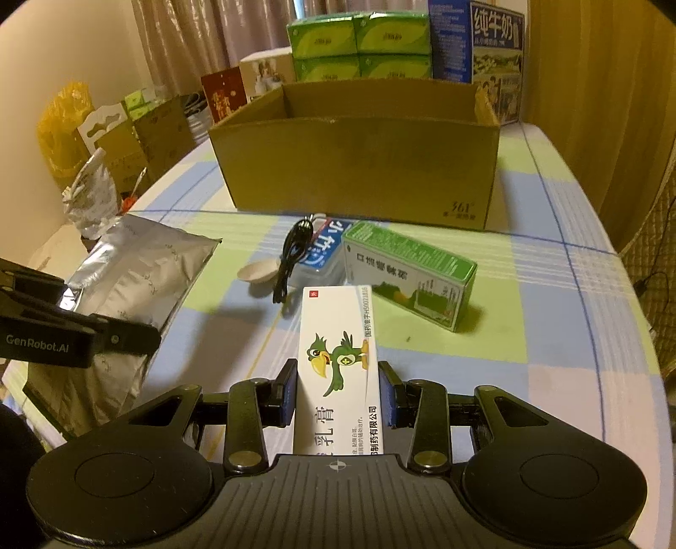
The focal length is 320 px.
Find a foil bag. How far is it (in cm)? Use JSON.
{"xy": [140, 270], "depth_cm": 18.3}
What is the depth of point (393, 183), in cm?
32.7
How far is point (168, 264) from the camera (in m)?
0.20
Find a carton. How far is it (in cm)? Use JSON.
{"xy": [359, 168], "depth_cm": 32.4}
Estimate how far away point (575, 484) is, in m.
0.04
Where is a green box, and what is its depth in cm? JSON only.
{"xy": [410, 275], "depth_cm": 24.7}
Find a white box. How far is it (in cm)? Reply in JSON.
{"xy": [338, 338], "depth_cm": 14.1}
